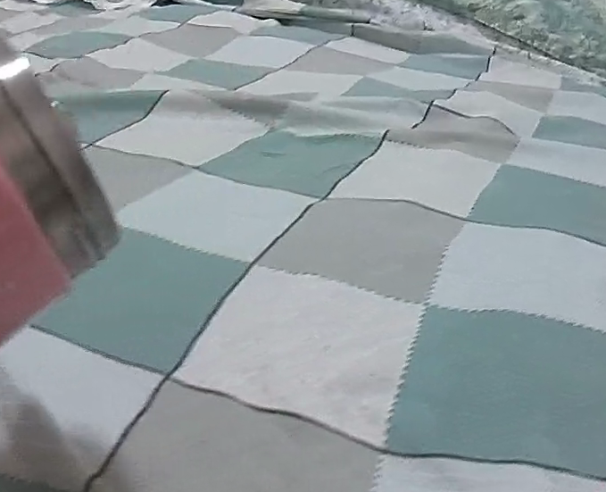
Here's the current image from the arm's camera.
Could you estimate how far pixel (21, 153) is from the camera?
I'd say 14.8 centimeters.
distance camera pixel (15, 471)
The depth is 22.3 centimeters.
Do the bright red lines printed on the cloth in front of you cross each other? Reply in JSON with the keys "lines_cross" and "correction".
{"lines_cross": true, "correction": "The lines on the cloth are dark grey, not bright red."}
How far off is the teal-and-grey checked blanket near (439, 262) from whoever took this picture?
Around 37.2 centimeters.
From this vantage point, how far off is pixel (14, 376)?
Maybe 26.8 centimeters.
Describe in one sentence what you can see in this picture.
A rumpled cloth with teal, grey and white checks fills most of the view, with part of a metallic, rounded object at the left edge.
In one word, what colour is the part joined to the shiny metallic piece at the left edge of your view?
Pink
